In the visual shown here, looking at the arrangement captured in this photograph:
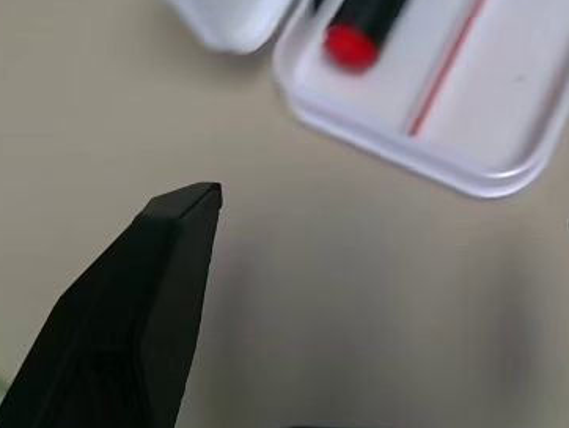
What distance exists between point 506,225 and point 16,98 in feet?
0.539

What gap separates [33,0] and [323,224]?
13.7cm

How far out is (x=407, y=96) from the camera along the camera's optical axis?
184 mm

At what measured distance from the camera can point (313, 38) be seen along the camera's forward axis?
0.645 feet

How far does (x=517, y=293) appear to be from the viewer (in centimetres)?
16.0

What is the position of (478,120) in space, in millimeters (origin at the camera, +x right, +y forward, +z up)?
(57, 177, 28)

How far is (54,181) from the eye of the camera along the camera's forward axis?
0.669 feet

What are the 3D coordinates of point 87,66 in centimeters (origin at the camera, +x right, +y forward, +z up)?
(-6.5, 21.4, 4.9)

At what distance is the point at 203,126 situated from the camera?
0.198 m

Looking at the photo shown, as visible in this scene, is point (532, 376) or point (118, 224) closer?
point (532, 376)

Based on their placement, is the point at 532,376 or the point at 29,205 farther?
the point at 29,205

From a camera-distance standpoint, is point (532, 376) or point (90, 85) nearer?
point (532, 376)

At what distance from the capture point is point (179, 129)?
0.199 meters

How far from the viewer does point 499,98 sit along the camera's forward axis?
0.178m

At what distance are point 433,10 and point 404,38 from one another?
1.3cm

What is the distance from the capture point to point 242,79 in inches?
7.83

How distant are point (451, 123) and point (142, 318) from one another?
123 millimetres

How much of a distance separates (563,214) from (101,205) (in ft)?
0.448

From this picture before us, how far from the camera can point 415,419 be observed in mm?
157

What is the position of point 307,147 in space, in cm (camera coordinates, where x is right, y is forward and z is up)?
(0.7, 18.8, 2.0)

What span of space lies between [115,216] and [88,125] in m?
0.034
